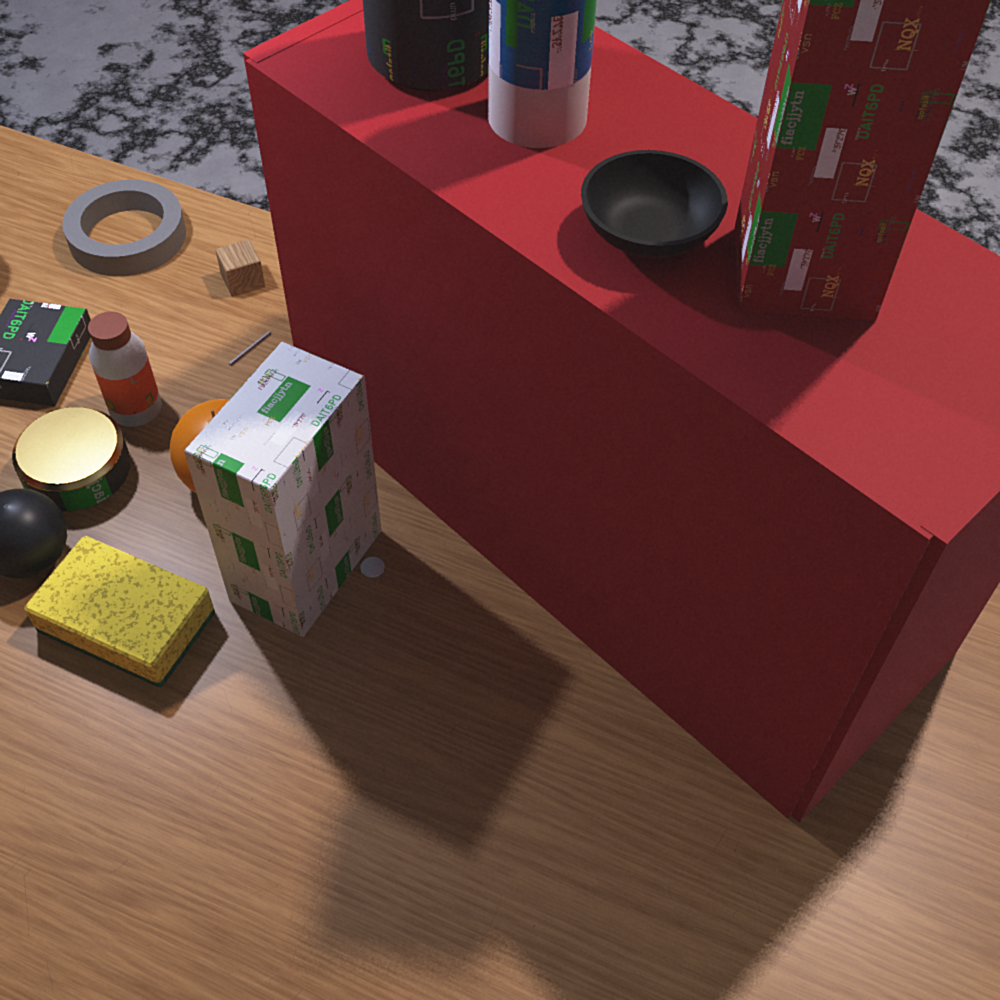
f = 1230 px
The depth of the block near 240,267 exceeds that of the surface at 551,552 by 0.24 m.
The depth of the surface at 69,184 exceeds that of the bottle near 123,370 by 0.24 m.
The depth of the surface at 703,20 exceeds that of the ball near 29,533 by 1.65 m.
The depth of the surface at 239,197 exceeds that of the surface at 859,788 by 1.34 m.
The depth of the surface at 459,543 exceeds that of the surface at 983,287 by 0.29 m.
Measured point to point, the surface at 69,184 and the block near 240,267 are 0.24 m apart.
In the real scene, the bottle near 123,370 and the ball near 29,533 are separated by 0.16 m, point to point.
